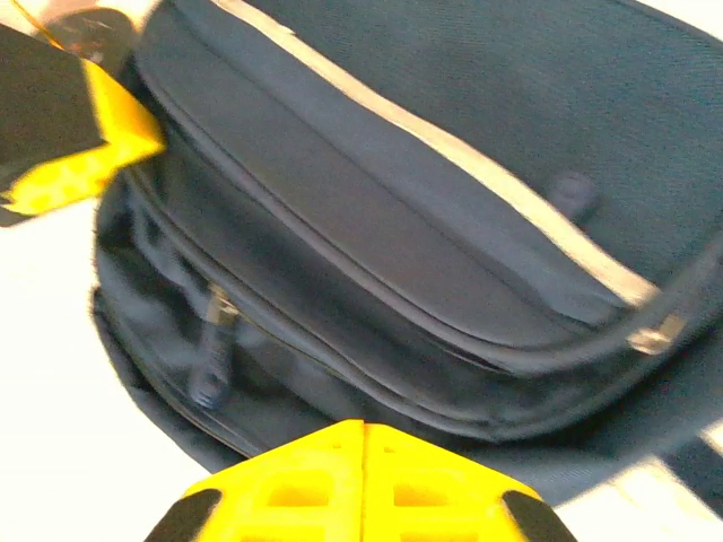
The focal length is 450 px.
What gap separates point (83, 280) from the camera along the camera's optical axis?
32.2 cm

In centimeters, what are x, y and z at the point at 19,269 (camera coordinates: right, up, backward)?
(-26.3, 0.4, -33.9)

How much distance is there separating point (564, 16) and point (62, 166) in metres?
0.202

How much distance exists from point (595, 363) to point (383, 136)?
0.341ft

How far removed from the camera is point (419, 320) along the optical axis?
0.144m

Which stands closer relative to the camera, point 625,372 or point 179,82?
point 625,372

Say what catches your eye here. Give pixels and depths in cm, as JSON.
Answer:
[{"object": "bag", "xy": [452, 171], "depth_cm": 15.2}]

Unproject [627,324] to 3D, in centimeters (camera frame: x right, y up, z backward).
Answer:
(7.9, -1.5, -13.1)

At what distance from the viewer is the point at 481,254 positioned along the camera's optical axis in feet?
0.480

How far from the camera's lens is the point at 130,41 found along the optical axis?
39.1 centimetres

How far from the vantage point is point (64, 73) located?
16.2cm

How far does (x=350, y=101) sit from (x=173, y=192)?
82 millimetres

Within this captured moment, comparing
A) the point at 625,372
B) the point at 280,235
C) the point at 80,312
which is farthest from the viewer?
the point at 80,312

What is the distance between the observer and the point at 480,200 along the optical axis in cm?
14.8

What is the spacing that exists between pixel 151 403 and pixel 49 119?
0.381ft

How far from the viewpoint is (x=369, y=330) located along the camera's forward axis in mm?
155

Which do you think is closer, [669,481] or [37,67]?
[37,67]

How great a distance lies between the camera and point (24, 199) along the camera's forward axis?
6.37 inches
